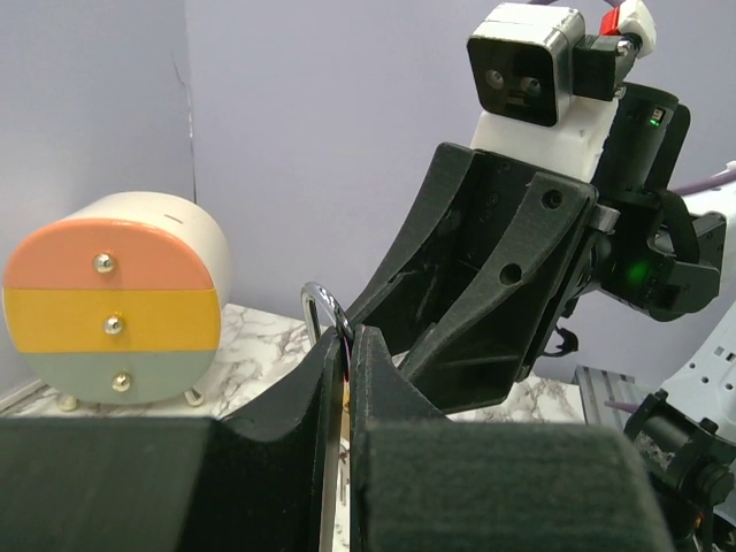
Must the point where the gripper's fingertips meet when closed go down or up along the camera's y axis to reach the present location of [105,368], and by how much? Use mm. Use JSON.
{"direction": "down", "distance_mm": 85}

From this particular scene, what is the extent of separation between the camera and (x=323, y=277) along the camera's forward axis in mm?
851

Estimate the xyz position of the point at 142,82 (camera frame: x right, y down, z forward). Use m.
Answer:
(-0.358, -0.311, 0.694)

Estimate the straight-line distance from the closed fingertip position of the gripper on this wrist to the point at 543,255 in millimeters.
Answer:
77

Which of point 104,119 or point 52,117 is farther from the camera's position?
point 104,119

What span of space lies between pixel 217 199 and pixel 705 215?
77.9 cm

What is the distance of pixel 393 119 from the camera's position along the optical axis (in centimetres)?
71.4

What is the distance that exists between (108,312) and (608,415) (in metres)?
0.681

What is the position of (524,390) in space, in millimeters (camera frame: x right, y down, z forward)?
(238, 168, 699)

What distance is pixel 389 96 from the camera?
705 mm

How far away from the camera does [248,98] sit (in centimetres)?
77.6

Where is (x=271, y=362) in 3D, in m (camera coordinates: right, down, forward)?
(-0.157, 0.126, 0.707)

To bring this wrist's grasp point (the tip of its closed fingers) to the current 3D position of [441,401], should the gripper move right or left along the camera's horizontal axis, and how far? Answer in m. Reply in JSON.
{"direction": "right", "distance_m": 0.034}

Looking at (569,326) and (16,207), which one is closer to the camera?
(16,207)

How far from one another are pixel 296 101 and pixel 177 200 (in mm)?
273

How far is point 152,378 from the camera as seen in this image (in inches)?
21.68

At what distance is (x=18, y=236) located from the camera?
0.558m

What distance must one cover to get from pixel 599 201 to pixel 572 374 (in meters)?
0.595

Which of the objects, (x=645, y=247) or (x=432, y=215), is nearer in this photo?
(x=432, y=215)

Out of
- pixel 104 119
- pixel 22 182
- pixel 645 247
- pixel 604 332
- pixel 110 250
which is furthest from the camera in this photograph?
pixel 604 332

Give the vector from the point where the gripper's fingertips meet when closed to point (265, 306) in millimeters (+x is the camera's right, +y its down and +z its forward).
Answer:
(-210, 31, 765)

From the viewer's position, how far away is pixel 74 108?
59.4cm

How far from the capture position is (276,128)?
30.70 inches

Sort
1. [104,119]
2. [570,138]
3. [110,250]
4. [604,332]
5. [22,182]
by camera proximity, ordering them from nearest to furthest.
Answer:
[570,138] → [110,250] → [22,182] → [104,119] → [604,332]

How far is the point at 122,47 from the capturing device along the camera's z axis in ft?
2.127

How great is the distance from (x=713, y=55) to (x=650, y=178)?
1.570 feet

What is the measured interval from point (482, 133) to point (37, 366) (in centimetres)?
56.6
